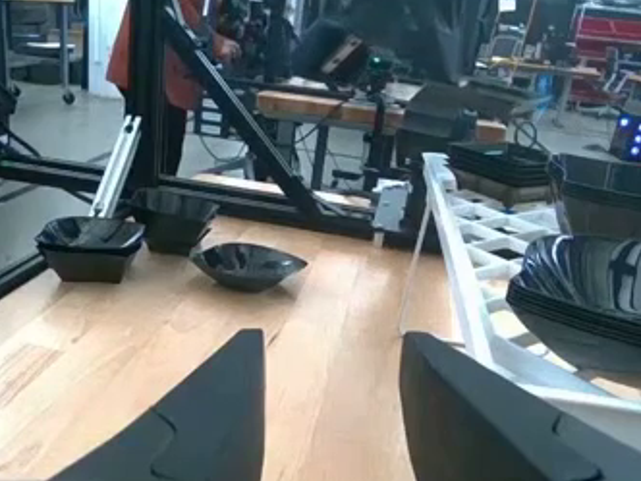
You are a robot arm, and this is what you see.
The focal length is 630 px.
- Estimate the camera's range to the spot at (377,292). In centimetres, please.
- 62.6 centimetres
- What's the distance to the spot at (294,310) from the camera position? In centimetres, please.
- 56.0 centimetres
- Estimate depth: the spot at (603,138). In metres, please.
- 4.387 metres
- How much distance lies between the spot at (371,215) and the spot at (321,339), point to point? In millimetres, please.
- 307 millimetres
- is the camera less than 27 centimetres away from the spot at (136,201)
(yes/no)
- no
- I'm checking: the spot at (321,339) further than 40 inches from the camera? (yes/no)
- no
